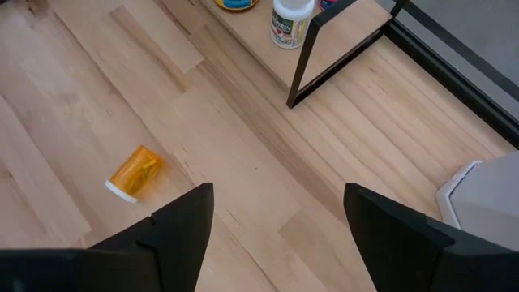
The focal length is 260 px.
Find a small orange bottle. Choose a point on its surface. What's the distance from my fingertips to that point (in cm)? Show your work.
Where the fingertips would meet: at (283, 193), depth ≈ 10.9 cm
Small orange bottle: at (133, 172), depth ≈ 33.4 cm
Forward = object depth - fingertip depth = 33.4 - 10.9 = 22.5 cm
Right of the fingertips ≈ -16.8 cm
Down from the fingertips ≈ 1.2 cm
Straight-line distance = √(forward² + right² + down²) = √(22.5² + (-16.8)² + 1.2²) = 28.1 cm
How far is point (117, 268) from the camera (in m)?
0.045
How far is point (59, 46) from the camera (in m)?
0.424
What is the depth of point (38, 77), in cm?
40.9
